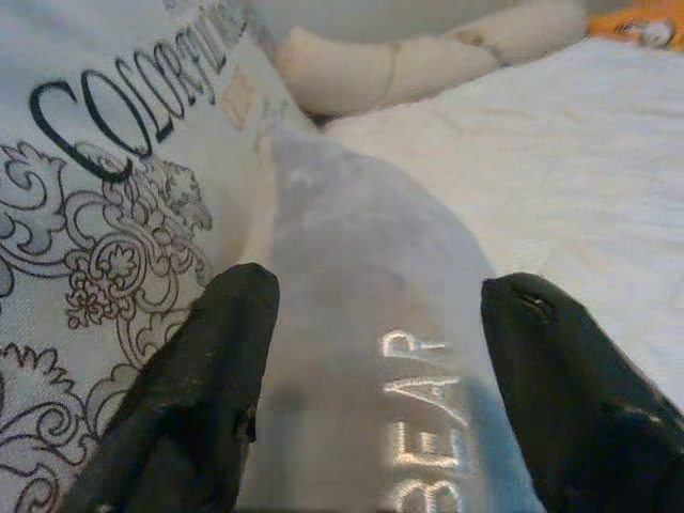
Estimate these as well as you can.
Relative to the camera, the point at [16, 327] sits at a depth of 0.16 meters.
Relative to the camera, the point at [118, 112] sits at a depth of 0.27 meters.
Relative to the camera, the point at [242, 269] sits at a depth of 0.10 meters.
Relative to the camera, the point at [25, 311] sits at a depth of 0.17 meters.
